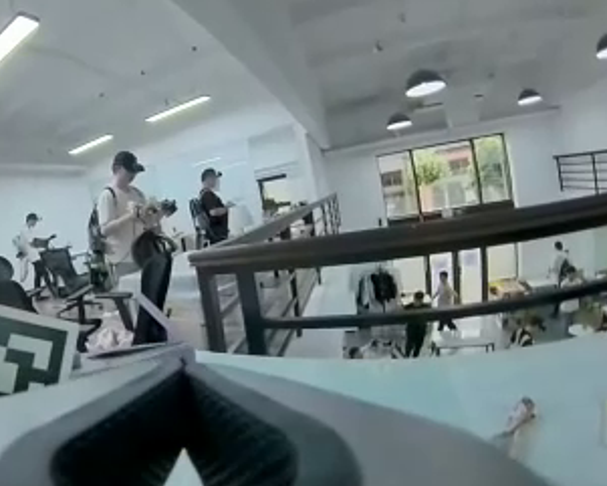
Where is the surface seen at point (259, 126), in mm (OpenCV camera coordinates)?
(-718, -2099, 5253)

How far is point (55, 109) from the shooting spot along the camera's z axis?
3.896m

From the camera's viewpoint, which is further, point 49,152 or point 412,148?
point 412,148

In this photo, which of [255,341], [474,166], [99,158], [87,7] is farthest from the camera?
[474,166]

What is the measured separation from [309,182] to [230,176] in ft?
4.544

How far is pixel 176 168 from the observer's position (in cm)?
497.7

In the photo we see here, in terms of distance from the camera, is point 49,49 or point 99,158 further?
point 99,158

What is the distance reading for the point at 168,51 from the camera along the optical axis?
3.712 meters

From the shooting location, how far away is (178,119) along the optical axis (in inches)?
198.23

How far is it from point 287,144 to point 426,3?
3418 mm

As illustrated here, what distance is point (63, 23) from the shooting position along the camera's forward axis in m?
2.207

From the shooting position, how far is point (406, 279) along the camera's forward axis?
7.455m

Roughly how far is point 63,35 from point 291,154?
4501mm

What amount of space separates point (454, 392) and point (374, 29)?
5.299 meters

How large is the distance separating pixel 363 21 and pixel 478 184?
3902 millimetres

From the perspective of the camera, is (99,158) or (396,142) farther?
(396,142)

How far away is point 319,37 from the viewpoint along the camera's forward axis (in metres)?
4.346

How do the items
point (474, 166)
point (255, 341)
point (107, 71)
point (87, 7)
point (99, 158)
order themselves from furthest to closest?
point (474, 166) → point (99, 158) → point (107, 71) → point (87, 7) → point (255, 341)

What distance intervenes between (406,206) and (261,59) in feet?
17.710

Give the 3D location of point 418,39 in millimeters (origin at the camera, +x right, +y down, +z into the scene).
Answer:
(2195, -3381, 4824)

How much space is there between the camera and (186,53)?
3933mm

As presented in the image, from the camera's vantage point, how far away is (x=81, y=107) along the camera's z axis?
13.947 ft

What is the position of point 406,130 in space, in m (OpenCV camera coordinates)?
(2.240, -2.289, 6.398)
